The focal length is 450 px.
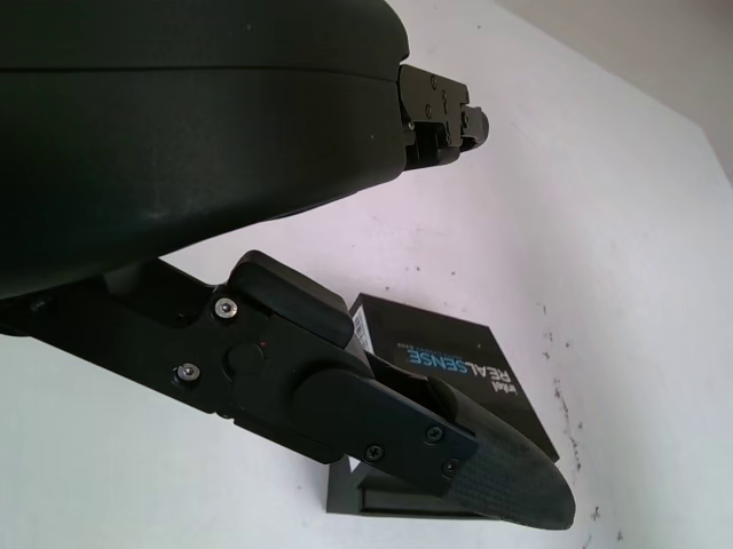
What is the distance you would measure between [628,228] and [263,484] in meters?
0.45

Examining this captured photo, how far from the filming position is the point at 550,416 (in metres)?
0.32

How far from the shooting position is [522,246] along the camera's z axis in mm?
383

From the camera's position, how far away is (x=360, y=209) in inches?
12.37

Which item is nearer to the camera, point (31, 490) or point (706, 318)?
point (31, 490)

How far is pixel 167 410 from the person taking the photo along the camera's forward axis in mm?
211

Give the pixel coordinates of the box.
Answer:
(467, 348)

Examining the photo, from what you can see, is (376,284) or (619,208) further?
(619,208)

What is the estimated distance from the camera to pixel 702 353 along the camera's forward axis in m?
0.45

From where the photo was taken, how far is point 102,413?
0.654ft

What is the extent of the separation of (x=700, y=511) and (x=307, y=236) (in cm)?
37.3

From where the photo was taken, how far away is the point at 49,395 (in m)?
0.19

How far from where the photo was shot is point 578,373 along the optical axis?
353 mm

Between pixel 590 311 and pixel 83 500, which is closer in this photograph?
pixel 83 500

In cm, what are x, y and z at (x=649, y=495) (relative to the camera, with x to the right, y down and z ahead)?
(21.3, 16.9, 33.3)

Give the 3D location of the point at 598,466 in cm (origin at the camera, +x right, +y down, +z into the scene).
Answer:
(16.9, 14.2, 32.3)

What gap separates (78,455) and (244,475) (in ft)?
0.23

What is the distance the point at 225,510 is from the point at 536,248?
31.1 cm
